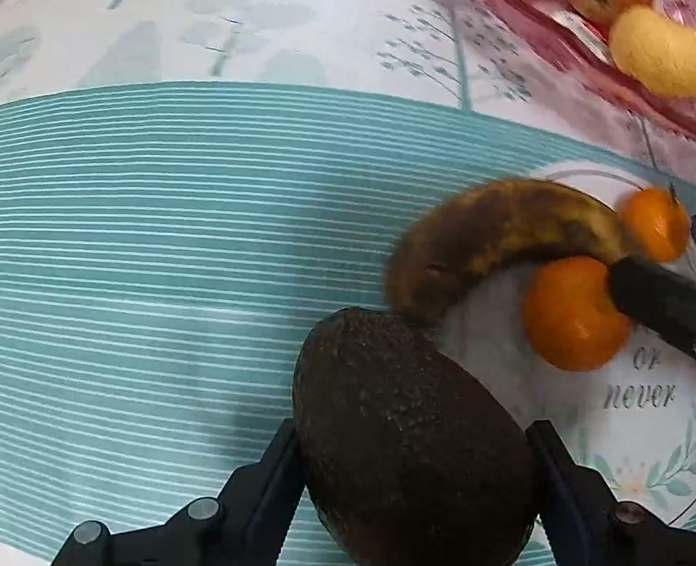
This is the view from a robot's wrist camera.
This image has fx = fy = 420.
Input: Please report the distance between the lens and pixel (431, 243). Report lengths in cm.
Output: 14.5 cm.
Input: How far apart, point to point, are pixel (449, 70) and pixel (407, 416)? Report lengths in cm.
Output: 19.1 cm.
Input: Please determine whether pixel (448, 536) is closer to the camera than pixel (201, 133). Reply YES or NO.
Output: YES.
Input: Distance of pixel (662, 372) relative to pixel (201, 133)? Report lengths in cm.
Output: 25.4 cm.
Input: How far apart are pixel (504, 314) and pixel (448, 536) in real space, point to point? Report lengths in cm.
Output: 11.1 cm.
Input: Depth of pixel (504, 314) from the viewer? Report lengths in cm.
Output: 16.7 cm.
